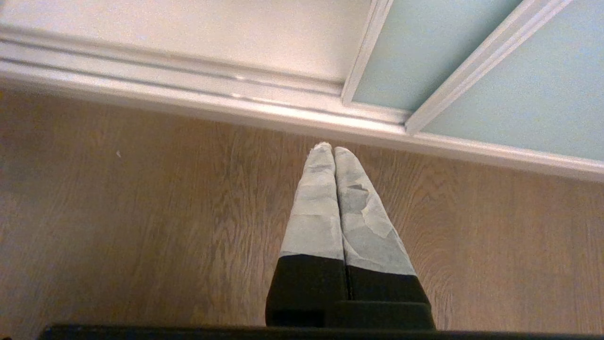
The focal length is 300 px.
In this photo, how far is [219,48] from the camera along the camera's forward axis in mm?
648

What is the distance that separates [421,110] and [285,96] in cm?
27.4

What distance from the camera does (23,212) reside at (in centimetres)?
63.4

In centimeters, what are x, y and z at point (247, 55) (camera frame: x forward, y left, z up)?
(64.8, 12.3, 24.6)

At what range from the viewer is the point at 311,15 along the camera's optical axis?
0.675m

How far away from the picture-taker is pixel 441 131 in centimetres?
59.2

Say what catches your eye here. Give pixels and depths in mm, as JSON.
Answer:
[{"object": "sliding wardrobe door", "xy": [519, 90], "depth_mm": 420}]

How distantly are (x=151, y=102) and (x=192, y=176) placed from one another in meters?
0.190

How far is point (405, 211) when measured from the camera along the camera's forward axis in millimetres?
684

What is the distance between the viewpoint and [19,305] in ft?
1.962

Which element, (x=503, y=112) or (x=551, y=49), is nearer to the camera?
(x=551, y=49)

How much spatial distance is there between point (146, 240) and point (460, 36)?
2.218 feet

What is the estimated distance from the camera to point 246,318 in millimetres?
618

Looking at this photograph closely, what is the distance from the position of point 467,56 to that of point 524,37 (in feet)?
0.378

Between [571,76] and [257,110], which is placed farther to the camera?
[257,110]

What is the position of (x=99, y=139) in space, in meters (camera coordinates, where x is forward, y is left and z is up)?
(0.675, 0.462, 0.070)

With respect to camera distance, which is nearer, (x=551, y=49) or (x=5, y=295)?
(x=551, y=49)

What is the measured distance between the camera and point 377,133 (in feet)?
2.121
